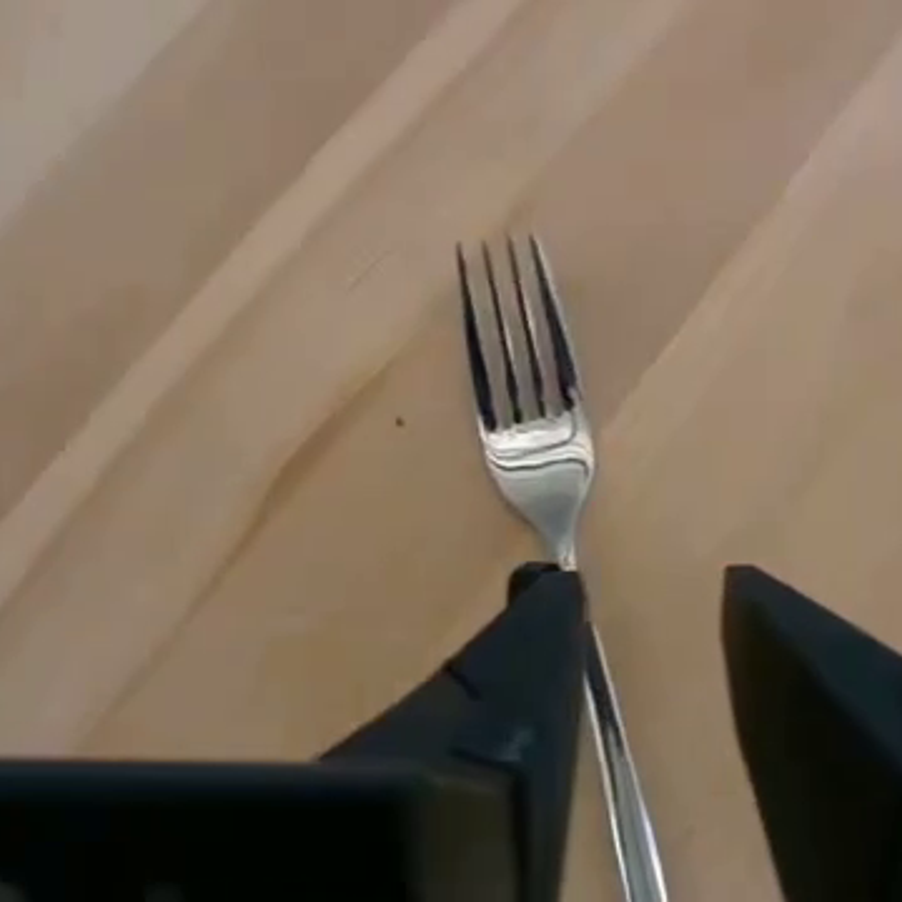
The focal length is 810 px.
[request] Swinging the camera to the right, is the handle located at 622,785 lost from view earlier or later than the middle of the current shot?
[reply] later
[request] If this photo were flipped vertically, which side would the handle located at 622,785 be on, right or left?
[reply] right
